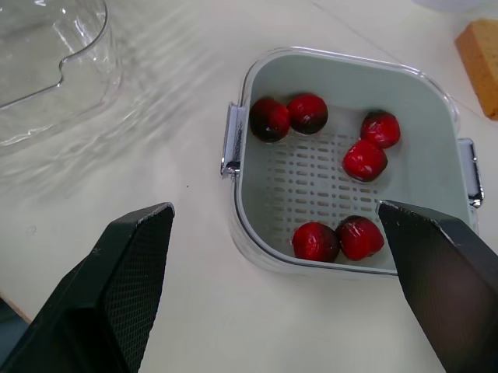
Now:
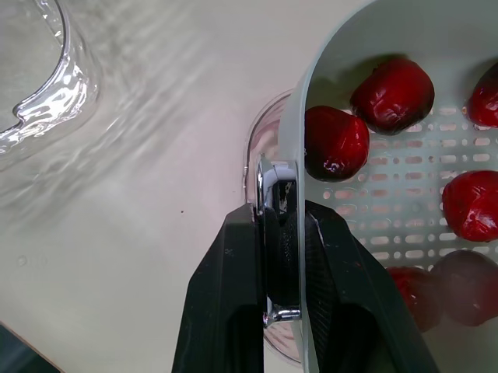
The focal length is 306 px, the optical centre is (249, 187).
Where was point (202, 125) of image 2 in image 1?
[204, 118]
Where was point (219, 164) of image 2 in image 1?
[219, 148]
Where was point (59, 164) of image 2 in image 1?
[78, 146]
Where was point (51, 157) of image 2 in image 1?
[72, 141]
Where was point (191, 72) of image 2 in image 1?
[195, 80]
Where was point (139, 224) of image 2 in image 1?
[146, 197]
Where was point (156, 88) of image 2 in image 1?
[166, 90]
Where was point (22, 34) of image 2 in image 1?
[61, 52]
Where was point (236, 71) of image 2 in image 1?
[232, 79]
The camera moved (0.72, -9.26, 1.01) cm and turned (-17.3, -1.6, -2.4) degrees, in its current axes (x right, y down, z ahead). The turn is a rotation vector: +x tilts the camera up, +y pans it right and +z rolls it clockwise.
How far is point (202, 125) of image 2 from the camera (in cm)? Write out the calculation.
In image 1: (204, 118)
Lens distortion: small
Without the rotation = (204, 118) rotated by (17.3, 1.6, 2.4) degrees = (213, 9)
Shift in y = 9 - 125 = -116 px
Pixels from centre = 9 - 187 = -178 px
Depth = (focal length * move down - pixels from centre * move ahead) / shift = (306 * (-9.26) - (-178) * 1.01) / (-116) = (-2833.56 - (-179.78)) / (-116) = -2653.78 / (-116) = 22.9 cm
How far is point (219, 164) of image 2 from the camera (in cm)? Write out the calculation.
In image 1: (219, 148)
Lens distortion: small
Without the rotation = (219, 148) rotated by (17.3, 1.6, 2.4) degrees = (229, 46)
Shift in y = 46 - 164 = -118 px
Pixels from centre = 46 - 187 = -141 px
Depth = (focal length * move down - pixels from centre * move ahead) / shift = (306 * (-9.26) - (-141) * 1.01) / (-118) = (-2833.56 - (-142.41)) / (-118) = -2691.15 / (-118) = 22.8 cm
